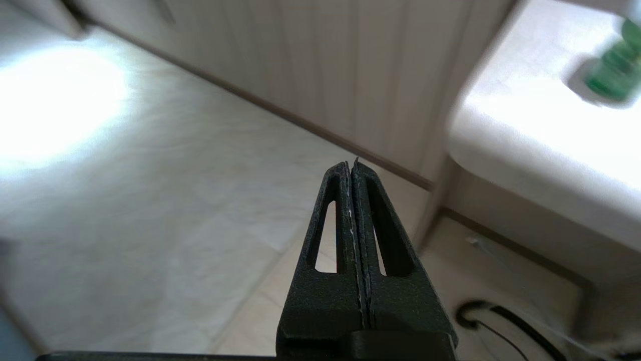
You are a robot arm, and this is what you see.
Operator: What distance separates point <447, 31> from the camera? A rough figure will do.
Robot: 67 cm.
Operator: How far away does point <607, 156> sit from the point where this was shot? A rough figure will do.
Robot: 26 cm.
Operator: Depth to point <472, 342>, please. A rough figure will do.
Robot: 86 cm.
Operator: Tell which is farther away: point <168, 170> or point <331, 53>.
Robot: Point <168, 170>.
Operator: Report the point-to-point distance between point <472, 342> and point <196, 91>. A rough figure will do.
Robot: 143 cm.
